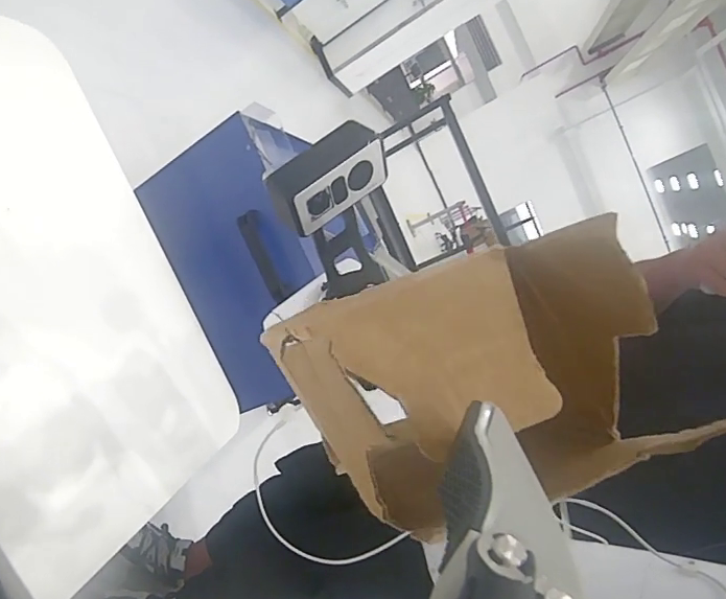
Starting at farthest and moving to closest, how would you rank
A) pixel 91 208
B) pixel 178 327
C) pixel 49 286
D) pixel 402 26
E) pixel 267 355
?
pixel 402 26 → pixel 267 355 → pixel 178 327 → pixel 91 208 → pixel 49 286

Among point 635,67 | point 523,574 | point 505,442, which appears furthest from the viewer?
point 635,67

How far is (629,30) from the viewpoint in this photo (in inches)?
288.51

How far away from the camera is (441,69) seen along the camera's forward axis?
7.183 metres

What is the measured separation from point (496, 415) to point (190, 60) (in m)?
3.336

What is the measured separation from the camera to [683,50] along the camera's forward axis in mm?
6941

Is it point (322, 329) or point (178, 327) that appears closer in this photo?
point (322, 329)

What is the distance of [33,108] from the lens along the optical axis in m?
0.540

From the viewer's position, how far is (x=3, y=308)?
1.264 feet

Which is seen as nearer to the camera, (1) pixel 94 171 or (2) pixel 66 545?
(2) pixel 66 545

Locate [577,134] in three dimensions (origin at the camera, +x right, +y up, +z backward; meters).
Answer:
(2.523, 1.957, -7.195)

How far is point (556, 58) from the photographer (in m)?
7.318

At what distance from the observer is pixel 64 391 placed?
408 mm

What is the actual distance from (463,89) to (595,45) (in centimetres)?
162.7

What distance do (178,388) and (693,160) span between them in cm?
749.2

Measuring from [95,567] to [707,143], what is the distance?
7.789 metres

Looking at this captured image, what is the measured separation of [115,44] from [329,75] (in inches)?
181.24

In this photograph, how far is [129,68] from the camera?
2.258 metres

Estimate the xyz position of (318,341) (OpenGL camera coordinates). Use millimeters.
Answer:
(-14, -13, -163)

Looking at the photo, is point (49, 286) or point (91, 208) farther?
point (91, 208)

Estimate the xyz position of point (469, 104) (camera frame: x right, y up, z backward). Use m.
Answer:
(1.297, 2.466, -7.366)

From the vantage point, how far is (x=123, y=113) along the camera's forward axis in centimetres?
206.1

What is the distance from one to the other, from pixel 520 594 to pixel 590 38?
8.208 meters
